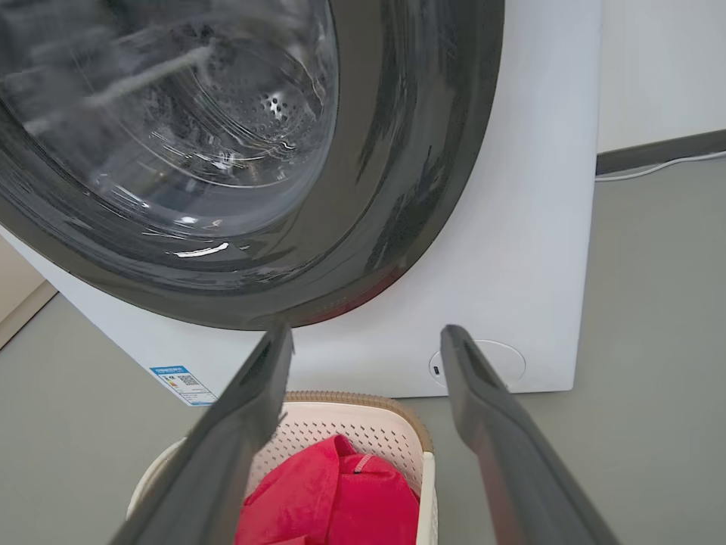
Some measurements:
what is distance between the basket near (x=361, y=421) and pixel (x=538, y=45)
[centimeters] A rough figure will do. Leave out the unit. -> 35
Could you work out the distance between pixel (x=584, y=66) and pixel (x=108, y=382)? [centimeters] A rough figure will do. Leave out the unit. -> 87
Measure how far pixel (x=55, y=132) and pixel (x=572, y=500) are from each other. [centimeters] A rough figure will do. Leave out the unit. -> 43
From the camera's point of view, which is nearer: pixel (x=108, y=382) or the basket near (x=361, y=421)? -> basket near (x=361, y=421)
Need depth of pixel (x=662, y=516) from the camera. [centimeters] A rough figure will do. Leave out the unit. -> 32
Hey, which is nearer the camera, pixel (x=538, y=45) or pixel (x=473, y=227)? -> pixel (x=538, y=45)
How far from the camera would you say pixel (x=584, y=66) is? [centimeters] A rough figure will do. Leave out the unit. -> 22
